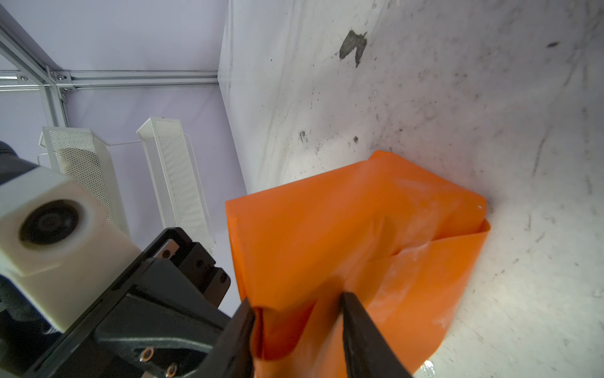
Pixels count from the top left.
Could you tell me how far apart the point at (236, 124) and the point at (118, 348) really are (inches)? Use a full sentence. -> As the crow flies, the point at (236, 124) to the point at (118, 348) is 20.9 inches.
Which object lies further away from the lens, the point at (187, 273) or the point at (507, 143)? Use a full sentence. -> Given the point at (187, 273) and the point at (507, 143), the farther one from the lens is the point at (187, 273).
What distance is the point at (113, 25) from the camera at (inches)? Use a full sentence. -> The image puts the point at (113, 25) at a depth of 17.2 inches.
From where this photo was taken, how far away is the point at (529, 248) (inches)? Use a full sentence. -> The estimated depth of the point at (529, 248) from the camera is 4.3 inches.
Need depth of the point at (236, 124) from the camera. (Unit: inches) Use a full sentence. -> The distance from the camera to the point at (236, 124) is 22.9 inches.
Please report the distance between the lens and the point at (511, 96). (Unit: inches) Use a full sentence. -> In this image, the depth of the point at (511, 96) is roughly 4.1 inches.
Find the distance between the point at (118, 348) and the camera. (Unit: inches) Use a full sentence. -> Relative to the camera, the point at (118, 348) sits at a depth of 4.2 inches.
